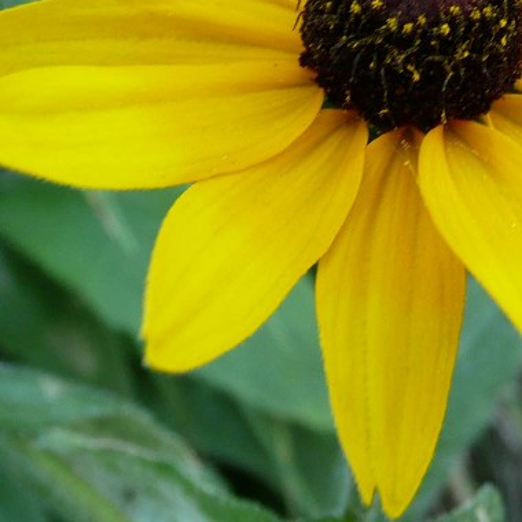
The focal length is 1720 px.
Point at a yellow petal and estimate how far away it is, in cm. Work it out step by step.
Position in the image: (390, 326)
Opposite edges: (390, 133), (390, 515)
Span in the image = 515 - 133 = 382 px
True span ≈ 2.7 cm
Depth = focal length · true span / span in the image = 1720 · 2.7 / 382 = 12.2 cm
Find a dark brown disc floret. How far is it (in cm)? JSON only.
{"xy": [415, 21], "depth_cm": 12.8}
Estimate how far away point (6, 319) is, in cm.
18.7
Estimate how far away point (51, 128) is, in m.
0.12
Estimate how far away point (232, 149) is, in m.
0.13
